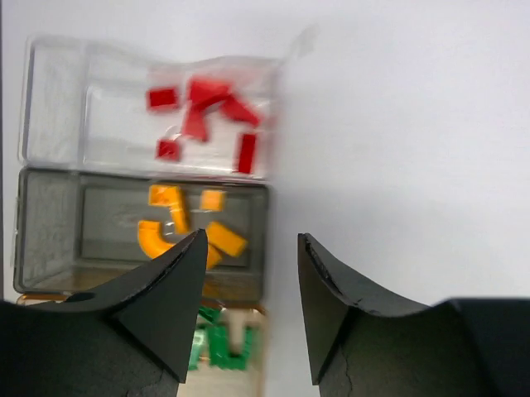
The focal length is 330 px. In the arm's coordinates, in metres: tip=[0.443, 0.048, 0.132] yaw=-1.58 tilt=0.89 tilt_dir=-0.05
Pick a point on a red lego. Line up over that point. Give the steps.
Red lego: at (162, 99)
Where the gripper would land: (250, 222)
Error right in the picture ~ -0.071 m
Error up in the picture ~ 0.098 m
Picture right, in the arm's axes = (cos(yaw), sin(yaw)) = (cos(-1.58), sin(-1.58)) = (-0.009, -1.000)
Picture up, in the arm's axes = (-sin(yaw), cos(yaw)) = (1.000, -0.009)
Move = error right * picture right + error up * picture up = -0.071 * (-0.009, -1.000) + 0.098 * (1.000, -0.009) = (0.099, 0.070) m
Target = tip + move = (0.443, 0.048) + (0.099, 0.070) = (0.542, 0.118) m
Distance to move = sqrt(0.099**2 + 0.070**2) = 0.121 m
Lined up before moving (within 0.02 m)? 0.121 >= 0.02, so no
